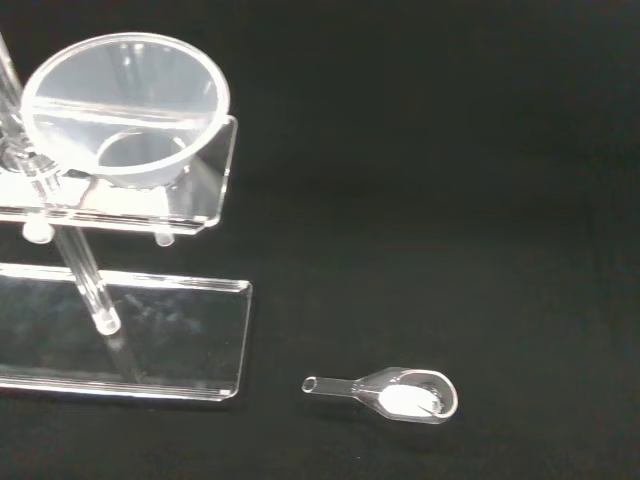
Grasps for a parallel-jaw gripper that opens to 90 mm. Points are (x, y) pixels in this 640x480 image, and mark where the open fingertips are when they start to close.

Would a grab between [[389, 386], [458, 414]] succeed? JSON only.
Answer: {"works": false, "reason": "finger_hits_object"}

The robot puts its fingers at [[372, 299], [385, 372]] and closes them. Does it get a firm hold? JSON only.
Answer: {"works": false, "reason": "finger_hits_object"}

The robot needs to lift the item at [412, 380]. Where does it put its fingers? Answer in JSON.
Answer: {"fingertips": [[401, 428], [402, 361]]}

